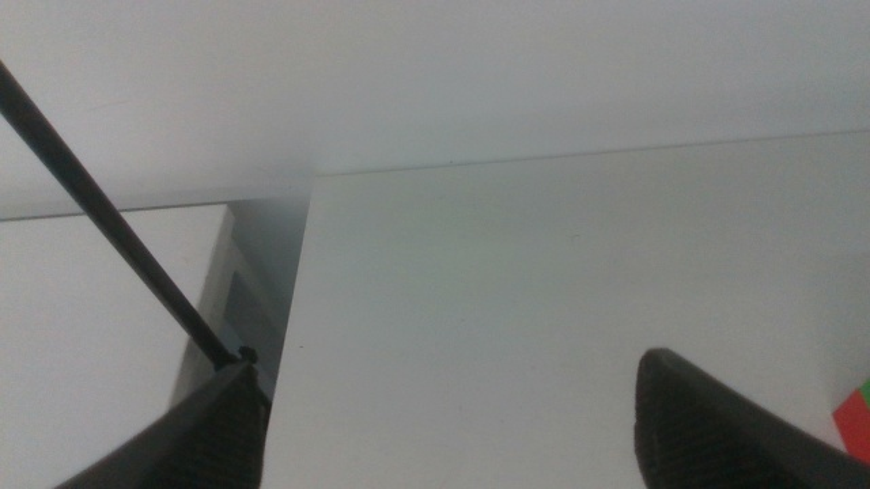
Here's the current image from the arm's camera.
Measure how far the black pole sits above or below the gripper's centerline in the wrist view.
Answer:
19mm up
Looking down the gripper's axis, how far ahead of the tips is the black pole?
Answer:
254mm
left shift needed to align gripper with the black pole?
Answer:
Yes
